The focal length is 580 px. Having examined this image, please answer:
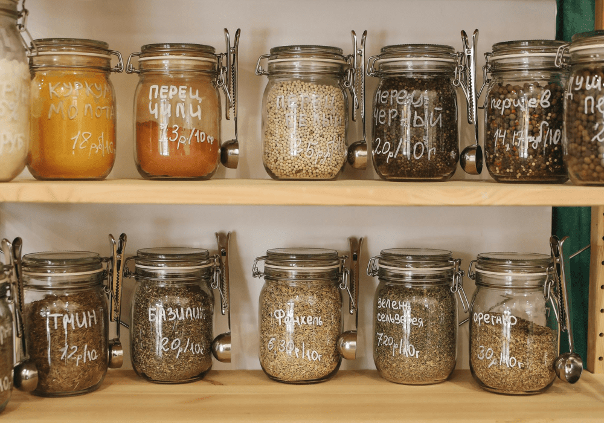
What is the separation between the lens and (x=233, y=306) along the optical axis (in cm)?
109

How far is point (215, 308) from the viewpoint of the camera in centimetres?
106

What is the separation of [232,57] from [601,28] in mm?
651

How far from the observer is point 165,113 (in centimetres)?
89

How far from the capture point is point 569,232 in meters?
1.12

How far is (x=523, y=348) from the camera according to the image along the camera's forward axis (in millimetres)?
896

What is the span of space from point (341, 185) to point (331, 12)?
1.23ft

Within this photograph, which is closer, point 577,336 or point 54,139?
point 54,139

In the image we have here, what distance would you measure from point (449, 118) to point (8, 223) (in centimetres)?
80

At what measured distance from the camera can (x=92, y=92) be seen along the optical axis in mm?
875

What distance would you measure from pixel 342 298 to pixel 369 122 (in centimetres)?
33

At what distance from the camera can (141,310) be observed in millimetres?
949

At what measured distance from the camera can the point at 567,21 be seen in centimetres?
108

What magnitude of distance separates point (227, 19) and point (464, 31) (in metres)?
0.42

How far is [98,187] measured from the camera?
80cm

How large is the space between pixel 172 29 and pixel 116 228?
1.24 ft

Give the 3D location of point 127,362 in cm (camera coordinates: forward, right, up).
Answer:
(107, -33, -28)

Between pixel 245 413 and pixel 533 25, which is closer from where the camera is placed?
pixel 245 413

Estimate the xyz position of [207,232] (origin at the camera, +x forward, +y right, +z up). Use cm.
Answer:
(107, -18, -4)

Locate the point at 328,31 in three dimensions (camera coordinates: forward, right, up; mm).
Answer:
(1054, 49, 329)

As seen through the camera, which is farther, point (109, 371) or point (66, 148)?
point (109, 371)
